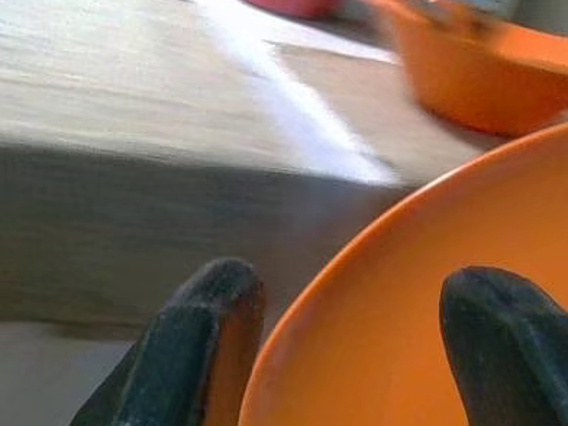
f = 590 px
Q: Give an estimate of the distance between the surface at (161,176) and the surface at (306,99). (Unit: inches) Number only.
A: 5.7
Q: Depth to the surface at (420,151), please. (Unit: inches) Number only.
A: 13.2
Q: Using depth, how far is the surface at (197,36) from the surface at (420,151), in inches? Number only.
A: 7.1
Q: Estimate the distance from the camera to the surface at (161,176). (Unit: inches) Number only.
A: 9.6
Q: How far back from the lens is the surface at (197,36), in inches? Number only.
A: 16.2
Q: Relative to the camera, is the surface at (368,154) farther off than the surface at (306,99)? Write 1 for yes and 0 for no.
A: 0
Q: Which is nearest the camera out of the surface at (31,210) and the surface at (71,336)?
A: surface at (31,210)
Q: So how far is the surface at (71,336) from the surface at (368,154), in inches? Number only.
A: 6.8
